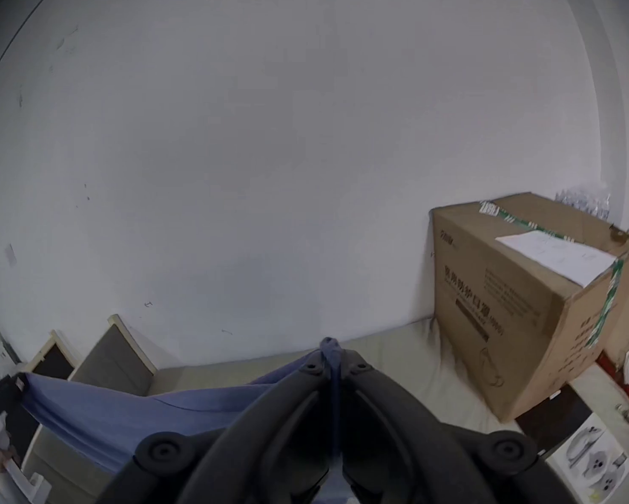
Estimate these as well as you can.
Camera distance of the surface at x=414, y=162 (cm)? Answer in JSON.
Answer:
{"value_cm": 74.2}
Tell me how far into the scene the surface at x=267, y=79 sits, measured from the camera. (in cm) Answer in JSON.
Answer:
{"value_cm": 62.6}
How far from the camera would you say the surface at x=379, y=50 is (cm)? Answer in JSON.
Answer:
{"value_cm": 58.6}
